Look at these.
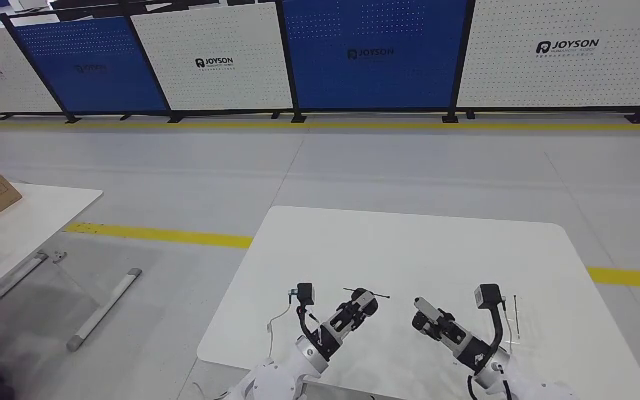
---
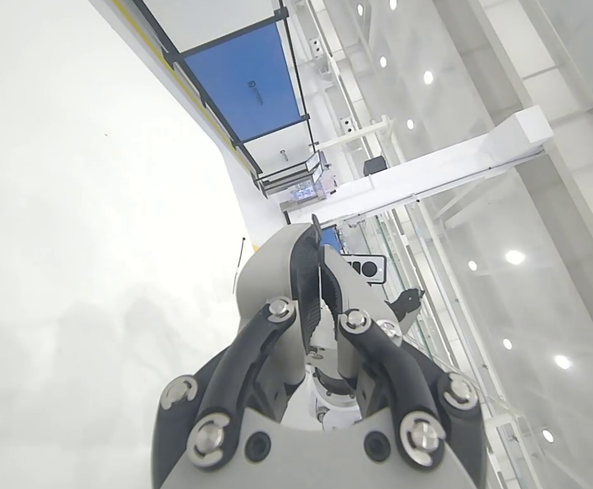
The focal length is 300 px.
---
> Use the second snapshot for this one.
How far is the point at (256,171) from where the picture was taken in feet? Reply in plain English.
13.1 feet.
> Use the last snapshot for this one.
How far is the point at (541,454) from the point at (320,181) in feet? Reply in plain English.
I'd say 15.9 feet.
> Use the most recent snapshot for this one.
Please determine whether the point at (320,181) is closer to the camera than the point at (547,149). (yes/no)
no
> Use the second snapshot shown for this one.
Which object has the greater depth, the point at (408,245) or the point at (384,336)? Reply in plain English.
The point at (408,245), by depth.
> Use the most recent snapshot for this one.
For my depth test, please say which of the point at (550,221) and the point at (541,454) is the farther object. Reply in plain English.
The point at (541,454) is deeper.
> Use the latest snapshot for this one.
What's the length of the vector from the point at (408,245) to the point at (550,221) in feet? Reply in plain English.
Somewhere around 8.0 feet.
